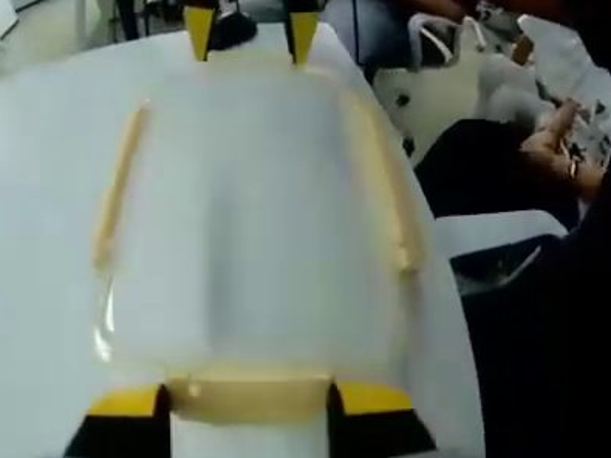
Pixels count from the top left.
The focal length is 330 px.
<question>Is the point at (x=189, y=409) nearer to the point the photo was taken from than the point at (x=51, y=177)? Return JSON.</question>
<answer>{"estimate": true}</answer>
<question>Tell me the distance from the viewpoint to the point at (x=300, y=421). (Unit: cm) Return JSON.</question>
<answer>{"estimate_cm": 19.1}</answer>
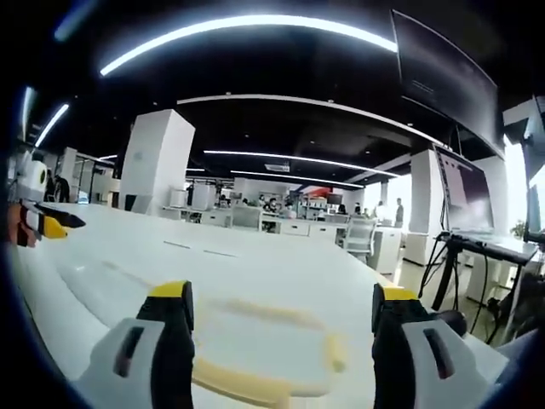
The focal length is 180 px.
<question>Is the point at (x=363, y=201) nearer to the point the photo was taken from than the point at (x=327, y=281)? Return JSON.</question>
<answer>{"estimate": false}</answer>
<question>Tell me the distance from the viewpoint to the point at (x=244, y=55). (Unit: cm) Return JSON.</question>
<answer>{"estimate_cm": 181.2}</answer>
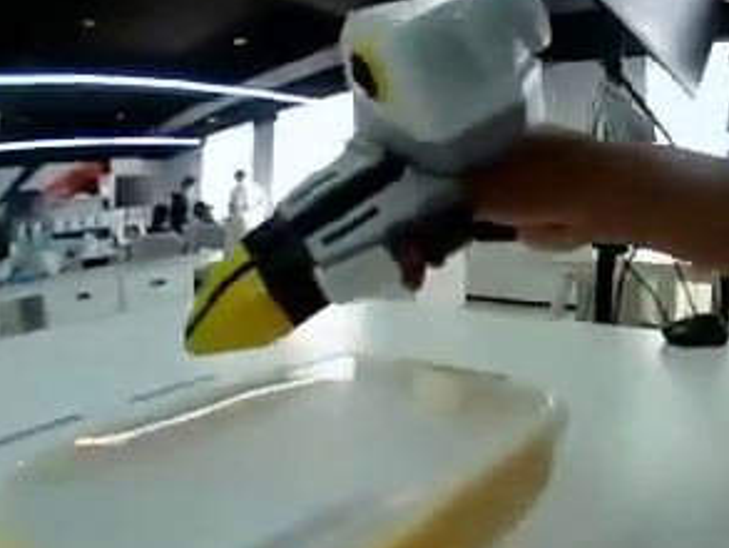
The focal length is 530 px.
<question>Is the point at (x=180, y=285) nearer to the point the photo was taken from than the point at (x=670, y=364)? Return JSON.</question>
<answer>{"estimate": false}</answer>
<question>Tell me the distance from the viewpoint to the point at (x=409, y=78). (Unit: cm) Return JSON.</question>
<answer>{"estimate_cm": 17.6}</answer>
